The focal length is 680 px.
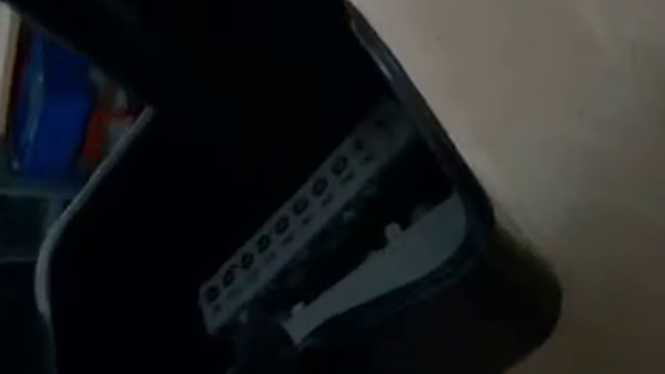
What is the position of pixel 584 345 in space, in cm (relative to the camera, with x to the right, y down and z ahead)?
(6.1, 3.9, 16.9)

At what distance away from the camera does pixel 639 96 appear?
162 mm

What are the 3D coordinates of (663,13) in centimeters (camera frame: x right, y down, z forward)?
(7.0, -3.7, 15.8)

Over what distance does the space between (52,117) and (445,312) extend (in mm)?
2347

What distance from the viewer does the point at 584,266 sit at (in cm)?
17.1

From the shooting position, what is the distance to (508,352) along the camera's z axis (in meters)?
0.133

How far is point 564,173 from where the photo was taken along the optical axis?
0.583 ft

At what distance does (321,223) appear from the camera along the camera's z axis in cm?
16.6

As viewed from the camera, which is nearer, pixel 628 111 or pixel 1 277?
pixel 628 111

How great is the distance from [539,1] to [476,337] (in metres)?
0.099

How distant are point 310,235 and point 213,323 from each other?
4.7 cm

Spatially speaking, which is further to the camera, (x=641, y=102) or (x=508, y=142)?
(x=508, y=142)

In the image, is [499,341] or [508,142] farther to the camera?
[508,142]

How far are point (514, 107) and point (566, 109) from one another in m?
0.017

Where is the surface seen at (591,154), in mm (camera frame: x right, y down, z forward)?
(61, -7, 172)

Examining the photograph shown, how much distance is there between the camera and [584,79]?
0.174 m

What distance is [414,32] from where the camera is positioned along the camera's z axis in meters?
0.233

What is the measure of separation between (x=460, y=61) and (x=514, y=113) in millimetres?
29

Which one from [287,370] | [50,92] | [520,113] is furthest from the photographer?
[50,92]

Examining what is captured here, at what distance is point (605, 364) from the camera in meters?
0.164

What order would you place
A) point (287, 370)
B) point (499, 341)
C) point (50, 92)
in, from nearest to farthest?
1. point (287, 370)
2. point (499, 341)
3. point (50, 92)

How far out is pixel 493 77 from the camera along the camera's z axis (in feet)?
0.659
